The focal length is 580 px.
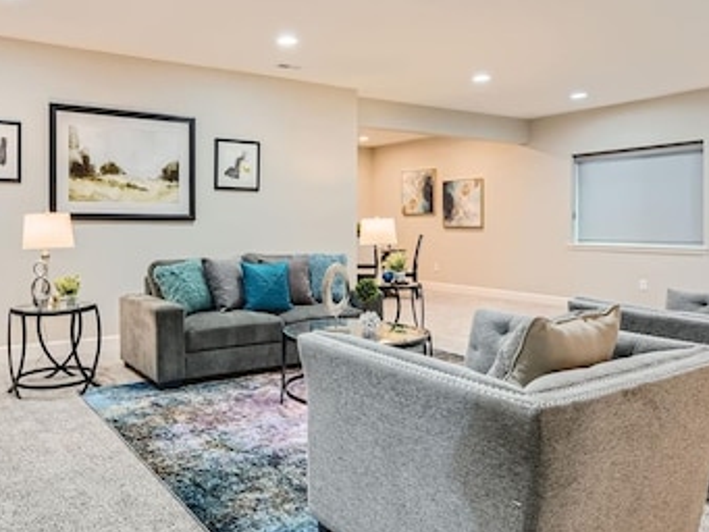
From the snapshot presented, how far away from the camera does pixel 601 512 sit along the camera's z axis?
161 centimetres

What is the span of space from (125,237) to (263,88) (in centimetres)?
202

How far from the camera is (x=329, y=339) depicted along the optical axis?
1916 millimetres

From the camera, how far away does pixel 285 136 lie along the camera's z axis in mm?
5784

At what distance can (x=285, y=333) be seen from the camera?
3.57 metres

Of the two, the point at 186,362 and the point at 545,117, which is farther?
the point at 545,117

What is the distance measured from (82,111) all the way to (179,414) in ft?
8.74

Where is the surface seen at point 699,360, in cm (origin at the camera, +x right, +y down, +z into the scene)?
(94, 26, 186)

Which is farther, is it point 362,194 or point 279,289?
point 362,194

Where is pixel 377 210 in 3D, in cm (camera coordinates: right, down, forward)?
(34, -102, 1082)

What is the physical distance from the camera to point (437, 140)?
9.60 m

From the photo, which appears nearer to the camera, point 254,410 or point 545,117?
point 254,410

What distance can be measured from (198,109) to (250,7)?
1621mm

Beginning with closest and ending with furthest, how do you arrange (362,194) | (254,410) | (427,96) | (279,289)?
(254,410) → (279,289) → (427,96) → (362,194)

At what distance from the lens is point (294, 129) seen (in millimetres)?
5849

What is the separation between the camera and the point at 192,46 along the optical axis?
14.8ft

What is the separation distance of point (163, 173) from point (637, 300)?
19.1 feet

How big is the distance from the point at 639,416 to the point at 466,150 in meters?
8.01

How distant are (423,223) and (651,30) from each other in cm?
552

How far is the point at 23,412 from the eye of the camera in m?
3.22

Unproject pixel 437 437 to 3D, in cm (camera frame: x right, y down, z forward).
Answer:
(19, 42, 156)

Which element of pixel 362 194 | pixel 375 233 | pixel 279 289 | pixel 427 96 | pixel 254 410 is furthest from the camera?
pixel 362 194

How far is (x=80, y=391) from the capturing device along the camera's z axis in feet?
12.0
